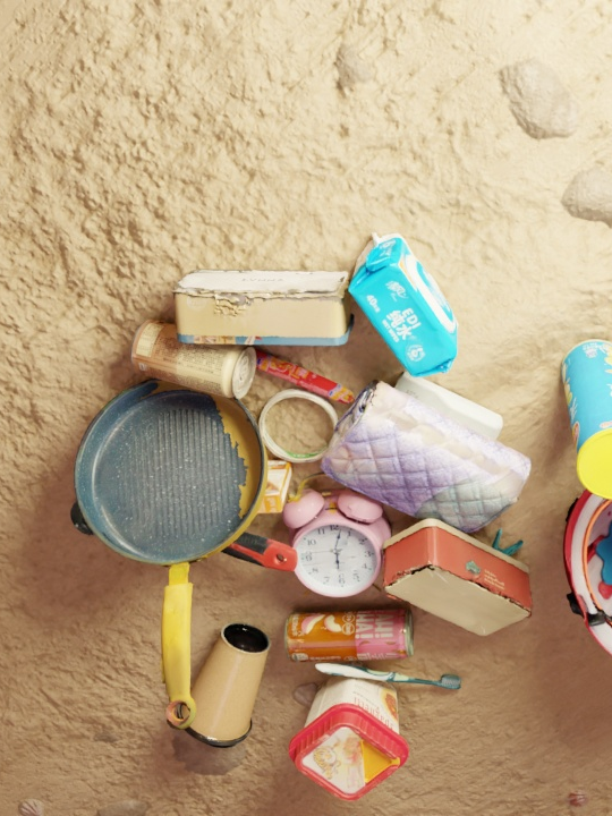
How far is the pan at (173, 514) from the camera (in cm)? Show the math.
Opposite edges: (257, 427), (168, 720)
True size across the view ≈ 30.6 cm
Size in the image = √((257 − 168)² + (720 − 427)²) = 306 px
Focal length ≈ 1040 px
Distance from the camera = focal length × true size / size in the image = 1040 × 30.6 / 306 = 104.0 cm
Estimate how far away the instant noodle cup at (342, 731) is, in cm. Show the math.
Opposite edges: (350, 677), (350, 801)
True size across the view ≈ 14.8 cm
Size in the image = 801 − 677 = 124 px
Distance from the camera = focal length × true size / size in the image = 1040 × 14.8 / 124 = 124.1 cm
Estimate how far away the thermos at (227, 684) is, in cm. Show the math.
Opposite edges: (240, 623), (212, 746)
True size across the view ≈ 15.2 cm
Size in the image = √((240 − 212)² + (746 − 623)²) = 126 px
Distance from the camera = focal length × true size / size in the image = 1040 × 15.2 / 126 = 125.5 cm
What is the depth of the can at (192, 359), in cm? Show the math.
Opposite edges: (132, 340), (254, 377)
True size across the view ≈ 13.0 cm
Size in the image = √((254 − 132)² + (377 − 340)²) = 127 px
Distance from the camera = focal length × true size / size in the image = 1040 × 13.0 / 127 = 106.5 cm
